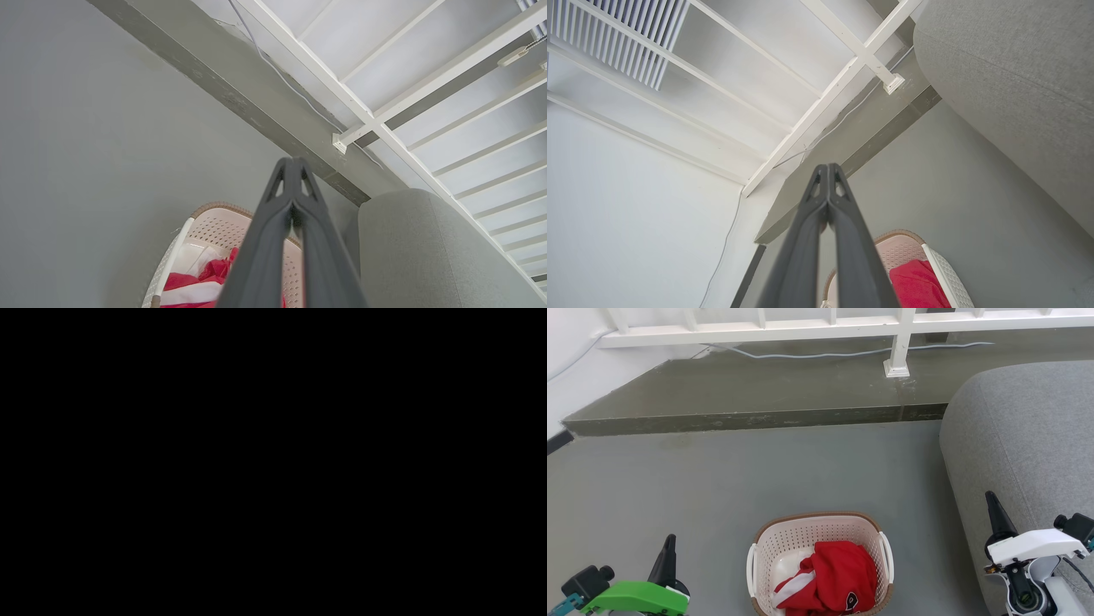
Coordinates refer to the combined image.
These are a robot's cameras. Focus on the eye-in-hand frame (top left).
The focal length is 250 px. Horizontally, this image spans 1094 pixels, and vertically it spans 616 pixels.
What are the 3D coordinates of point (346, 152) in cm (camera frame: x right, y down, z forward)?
(30.0, -0.8, 100.7)

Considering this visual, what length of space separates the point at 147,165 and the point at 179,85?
27.6 cm

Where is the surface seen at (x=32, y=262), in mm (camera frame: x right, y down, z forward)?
(-353, 161, 359)

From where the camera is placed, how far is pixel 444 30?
2.775ft

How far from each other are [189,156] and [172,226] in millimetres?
172

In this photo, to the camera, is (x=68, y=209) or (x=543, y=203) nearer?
(x=68, y=209)

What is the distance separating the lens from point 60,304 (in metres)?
0.356

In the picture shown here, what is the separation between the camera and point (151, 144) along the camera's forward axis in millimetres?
567

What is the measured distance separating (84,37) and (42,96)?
8.09 inches

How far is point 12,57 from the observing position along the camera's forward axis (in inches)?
18.32

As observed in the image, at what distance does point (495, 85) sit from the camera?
0.875 metres

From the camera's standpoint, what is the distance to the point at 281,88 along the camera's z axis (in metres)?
0.922

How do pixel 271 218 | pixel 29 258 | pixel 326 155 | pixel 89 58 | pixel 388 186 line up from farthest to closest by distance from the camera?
pixel 388 186
pixel 326 155
pixel 89 58
pixel 29 258
pixel 271 218

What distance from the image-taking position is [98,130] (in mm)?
510

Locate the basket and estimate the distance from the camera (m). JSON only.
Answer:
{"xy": [212, 225], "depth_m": 0.480}

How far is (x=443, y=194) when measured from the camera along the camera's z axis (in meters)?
1.028

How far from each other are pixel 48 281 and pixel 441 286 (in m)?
0.691

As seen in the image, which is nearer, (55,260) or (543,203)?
(55,260)
